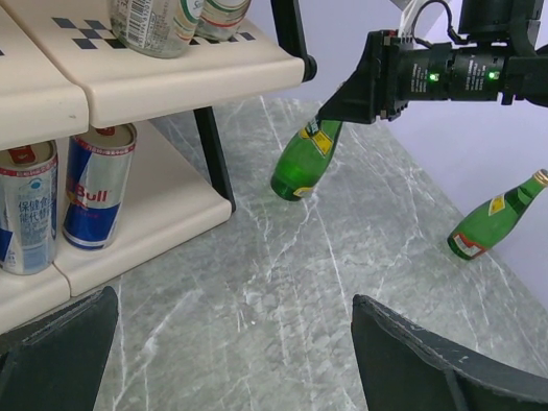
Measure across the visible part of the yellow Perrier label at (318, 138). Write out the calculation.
Actual span ~ 4.7 cm
Opposite edges: (306, 126), (330, 150)
Span in pixels = sqrt((330 - 306)**2 + (150 - 126)**2) = 34 px
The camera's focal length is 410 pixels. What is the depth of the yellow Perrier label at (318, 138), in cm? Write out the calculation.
Depth = focal length * actual span / span in pixels = 410 * 4.7 / 34 = 56.7 cm
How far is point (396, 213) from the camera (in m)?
0.737
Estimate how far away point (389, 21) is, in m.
0.806
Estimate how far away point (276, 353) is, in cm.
45.6
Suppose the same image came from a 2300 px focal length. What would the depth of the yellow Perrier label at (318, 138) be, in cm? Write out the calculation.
Depth = focal length * actual span / span in pixels = 2300 * 4.7 / 34 = 317.9 cm
